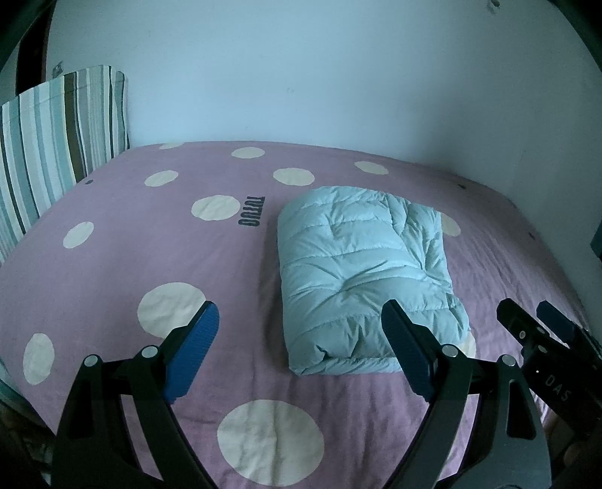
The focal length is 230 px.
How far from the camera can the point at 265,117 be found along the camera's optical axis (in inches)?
29.79

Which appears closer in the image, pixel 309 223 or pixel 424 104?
pixel 309 223

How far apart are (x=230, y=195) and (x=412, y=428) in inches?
19.76

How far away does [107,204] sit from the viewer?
16.33 inches

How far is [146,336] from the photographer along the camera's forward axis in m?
0.211

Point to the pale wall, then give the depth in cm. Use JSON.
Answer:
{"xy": [301, 75], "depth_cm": 65.5}

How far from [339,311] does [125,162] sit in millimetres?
882

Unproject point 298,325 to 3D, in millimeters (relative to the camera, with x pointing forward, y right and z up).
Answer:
(208, -3, -76)

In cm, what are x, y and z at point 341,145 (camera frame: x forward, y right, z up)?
(80.9, 14.8, 37.0)

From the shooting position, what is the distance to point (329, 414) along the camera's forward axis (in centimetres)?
18.0

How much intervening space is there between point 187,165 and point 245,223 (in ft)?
1.174

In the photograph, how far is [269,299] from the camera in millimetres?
285

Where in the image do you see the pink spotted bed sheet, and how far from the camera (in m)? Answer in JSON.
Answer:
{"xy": [151, 241], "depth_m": 0.335}

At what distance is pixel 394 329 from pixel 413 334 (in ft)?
0.056

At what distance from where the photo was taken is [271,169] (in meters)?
0.590

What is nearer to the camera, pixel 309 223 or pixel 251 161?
pixel 309 223

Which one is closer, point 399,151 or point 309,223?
point 309,223

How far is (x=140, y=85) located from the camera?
25.26 inches

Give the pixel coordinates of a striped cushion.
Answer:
(56,138)

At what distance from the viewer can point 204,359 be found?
211 mm
